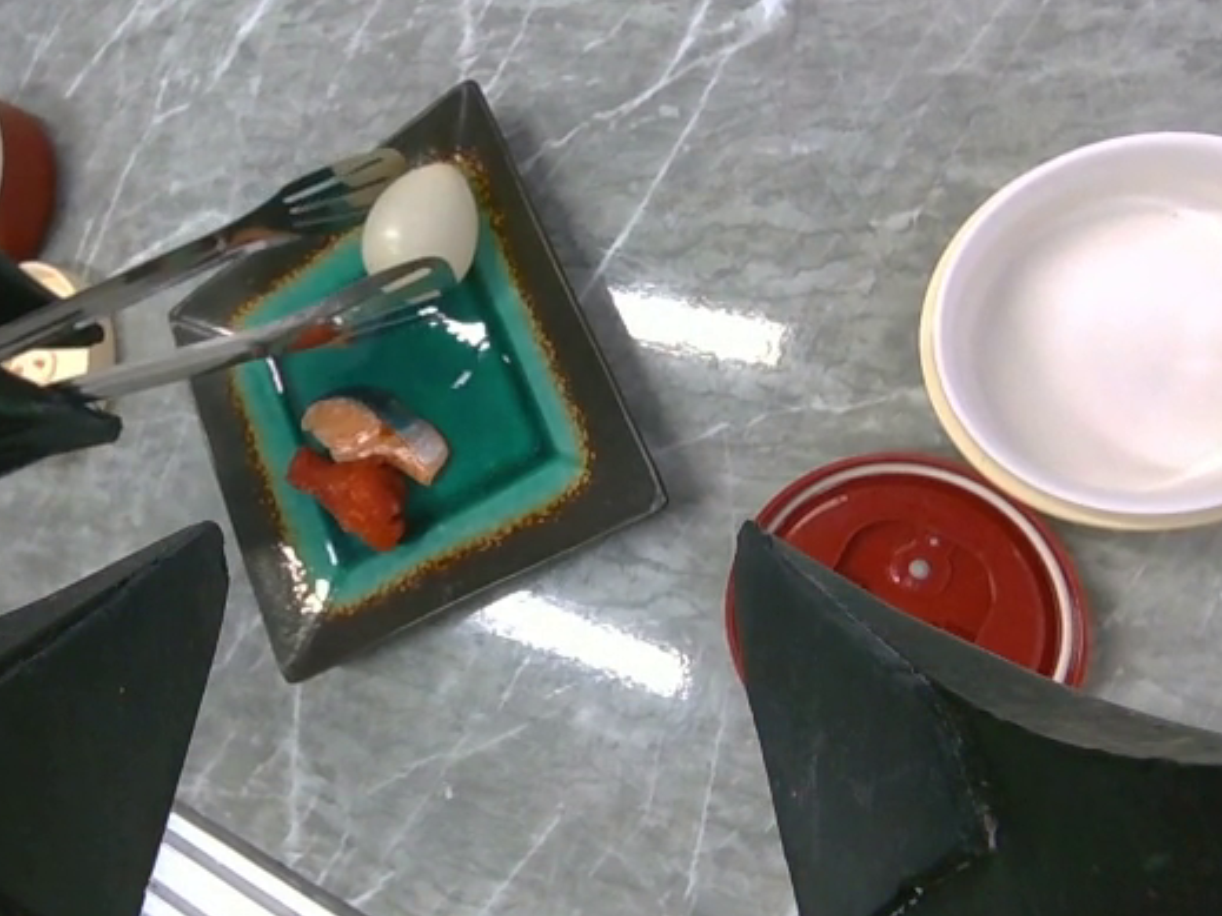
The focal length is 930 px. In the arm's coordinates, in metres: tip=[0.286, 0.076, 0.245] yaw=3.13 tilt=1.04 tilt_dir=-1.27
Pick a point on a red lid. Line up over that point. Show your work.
Red lid: pixel (914, 568)
Where the gripper would land: (787, 526)
Offset right in the picture ≈ 0.045 m
Offset up in the picture ≈ -0.015 m
Picture right, in the arm's axes = (cos(yaw), sin(yaw)) = (cos(3.13), sin(3.13)) = (-1.000, 0.012)
Picture up, in the arm's axes = (-sin(yaw), cos(yaw)) = (-0.012, -1.000)
Move = offset right × picture right + offset up × picture up = 0.045 × (-1.000, 0.012) + (-0.015) × (-0.012, -1.000) = (-0.045, 0.016) m
Goal = tip + move = (0.286, 0.076) + (-0.045, 0.016) = (0.241, 0.092) m
Distance to move = √((-0.045)² + 0.016²) = 0.048 m
Already lined up (within 0.02 m)? 0.048 ≥ 0.02, so no
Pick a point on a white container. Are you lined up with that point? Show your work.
White container: pixel (1114, 321)
Where the gripper would land: (787, 526)
Offset right in the picture ≈ 0.109 m
Offset up in the picture ≈ 0.066 m
Picture right, in the arm's axes = (cos(yaw), sin(yaw)) = (cos(3.13), sin(3.13)) = (-1.000, 0.012)
Picture up, in the arm's axes = (-sin(yaw), cos(yaw)) = (-0.012, -1.000)
Move = offset right × picture right + offset up × picture up = 0.109 × (-1.000, 0.012) + 0.066 × (-0.012, -1.000) = (-0.110, -0.065) m
Goal = tip + move = (0.286, 0.076) + (-0.110, -0.065) = (0.176, 0.011) m
Distance to move = √((-0.110)² + (-0.065)²) = 0.128 m
Lined up (within 0.02 m)? 0.128 ≥ 0.02, so no
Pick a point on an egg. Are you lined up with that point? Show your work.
Egg: pixel (420, 220)
Where the gripper would land: (787, 526)
Offset right in the picture ≈ -0.135 m
Offset up in the picture ≈ 0.126 m
Picture right, in the arm's axes = (cos(yaw), sin(yaw)) = (cos(3.13), sin(3.13)) = (-1.000, 0.012)
Picture up, in the arm's axes = (-sin(yaw), cos(yaw)) = (-0.012, -1.000)
Move = offset right × picture right + offset up × picture up = -0.135 × (-1.000, 0.012) + 0.126 × (-0.012, -1.000) = (0.133, -0.128) m
Goal = tip + move = (0.286, 0.076) + (0.133, -0.128) = (0.419, -0.052) m
Distance to move = √(0.133² + (-0.128)²) = 0.185 m
Lined up (within 0.02 m)? 0.185 ≥ 0.02, so no
